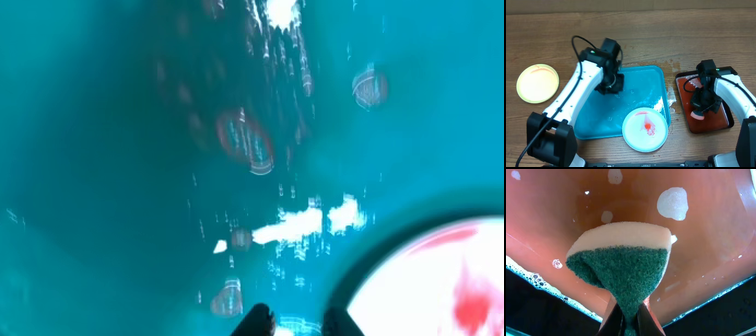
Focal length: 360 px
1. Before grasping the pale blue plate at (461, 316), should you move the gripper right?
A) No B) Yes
B)
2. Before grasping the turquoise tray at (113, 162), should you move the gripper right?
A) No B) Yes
A)
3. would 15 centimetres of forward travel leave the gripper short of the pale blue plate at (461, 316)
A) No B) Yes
A)
